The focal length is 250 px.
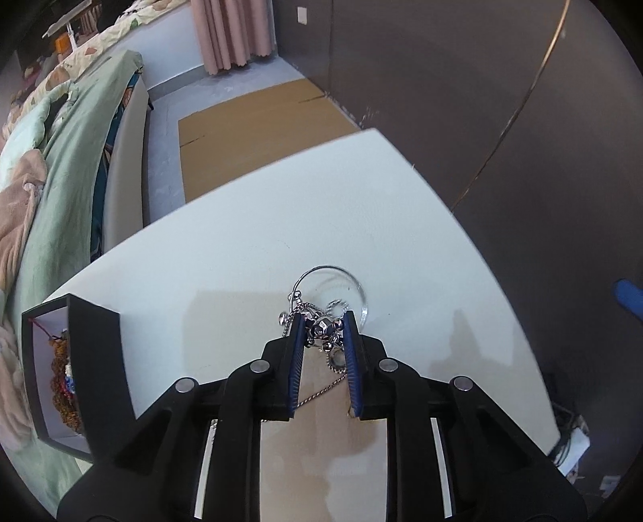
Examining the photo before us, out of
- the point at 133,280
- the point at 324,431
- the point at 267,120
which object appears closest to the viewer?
the point at 324,431

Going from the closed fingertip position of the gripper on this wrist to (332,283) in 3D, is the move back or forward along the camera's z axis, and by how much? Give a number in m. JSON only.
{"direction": "forward", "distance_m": 0.035}

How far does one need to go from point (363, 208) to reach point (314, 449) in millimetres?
176

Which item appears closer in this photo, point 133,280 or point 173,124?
point 133,280

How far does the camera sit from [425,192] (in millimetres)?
192

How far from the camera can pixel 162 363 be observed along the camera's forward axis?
0.141 metres

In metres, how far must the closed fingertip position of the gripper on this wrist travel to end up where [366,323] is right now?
0.039

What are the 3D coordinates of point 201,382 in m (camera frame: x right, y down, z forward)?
(-0.081, 0.084, 0.138)

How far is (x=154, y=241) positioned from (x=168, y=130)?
3.658ft

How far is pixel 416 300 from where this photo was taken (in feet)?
0.523

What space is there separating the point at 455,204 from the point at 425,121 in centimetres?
24.2

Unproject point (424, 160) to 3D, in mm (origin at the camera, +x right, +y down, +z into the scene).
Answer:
(299, -283, 640)

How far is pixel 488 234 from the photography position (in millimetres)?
523

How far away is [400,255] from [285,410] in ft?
0.444

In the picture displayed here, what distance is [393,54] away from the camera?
0.497 m

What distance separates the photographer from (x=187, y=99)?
1.013 metres

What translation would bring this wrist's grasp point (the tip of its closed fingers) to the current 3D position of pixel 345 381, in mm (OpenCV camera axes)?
(15, 43, 10)

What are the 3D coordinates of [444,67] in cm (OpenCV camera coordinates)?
(28.4, -44.1, 39.2)

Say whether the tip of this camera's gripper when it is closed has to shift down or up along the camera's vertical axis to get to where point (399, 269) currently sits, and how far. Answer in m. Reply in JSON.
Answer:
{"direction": "up", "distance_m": 0.027}

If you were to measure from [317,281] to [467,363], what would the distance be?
0.123m

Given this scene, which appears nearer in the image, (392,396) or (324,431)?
(392,396)

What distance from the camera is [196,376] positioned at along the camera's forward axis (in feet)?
0.457

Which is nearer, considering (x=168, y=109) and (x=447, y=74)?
(x=447, y=74)

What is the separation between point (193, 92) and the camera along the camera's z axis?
1.041 meters

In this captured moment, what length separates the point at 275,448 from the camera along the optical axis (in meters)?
0.122

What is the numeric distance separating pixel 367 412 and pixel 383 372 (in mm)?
15

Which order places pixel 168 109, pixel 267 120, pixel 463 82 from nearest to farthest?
pixel 463 82, pixel 267 120, pixel 168 109
